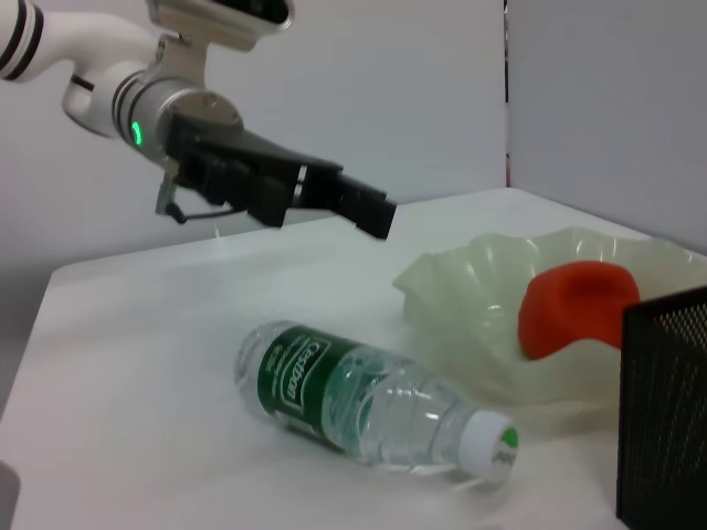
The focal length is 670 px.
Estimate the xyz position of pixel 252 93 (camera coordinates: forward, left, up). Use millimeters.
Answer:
(817, 132, 211)

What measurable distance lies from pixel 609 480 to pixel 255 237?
56.1cm

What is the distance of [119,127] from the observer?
40.5 centimetres

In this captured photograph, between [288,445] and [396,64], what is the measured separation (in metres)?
0.58

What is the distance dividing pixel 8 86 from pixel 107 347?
0.37 metres

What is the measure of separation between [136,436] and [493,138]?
0.65m

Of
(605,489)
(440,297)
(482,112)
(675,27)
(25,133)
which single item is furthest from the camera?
(482,112)

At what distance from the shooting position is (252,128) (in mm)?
832

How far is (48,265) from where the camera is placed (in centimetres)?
81.4

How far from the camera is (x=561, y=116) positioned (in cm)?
79.6

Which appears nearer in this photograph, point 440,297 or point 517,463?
point 517,463

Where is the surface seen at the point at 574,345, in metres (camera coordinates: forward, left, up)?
(0.362, -0.115, -0.042)

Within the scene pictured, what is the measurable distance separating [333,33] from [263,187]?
1.771 feet

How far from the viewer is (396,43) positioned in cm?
83.6

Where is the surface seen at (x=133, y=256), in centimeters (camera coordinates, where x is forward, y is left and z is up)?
(79.3, 26.9, 1.2)

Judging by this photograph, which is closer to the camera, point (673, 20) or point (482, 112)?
point (673, 20)

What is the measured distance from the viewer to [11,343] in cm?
83.0

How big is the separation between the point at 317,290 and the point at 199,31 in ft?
0.94

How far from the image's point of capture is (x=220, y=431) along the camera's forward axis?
42.4 cm

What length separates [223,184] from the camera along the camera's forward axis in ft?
1.08

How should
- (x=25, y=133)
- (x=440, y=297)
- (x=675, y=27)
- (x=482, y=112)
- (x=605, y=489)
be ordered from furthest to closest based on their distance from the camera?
(x=482, y=112), (x=25, y=133), (x=675, y=27), (x=440, y=297), (x=605, y=489)

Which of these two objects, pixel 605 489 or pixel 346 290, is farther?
pixel 346 290

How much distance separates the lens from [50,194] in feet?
2.60
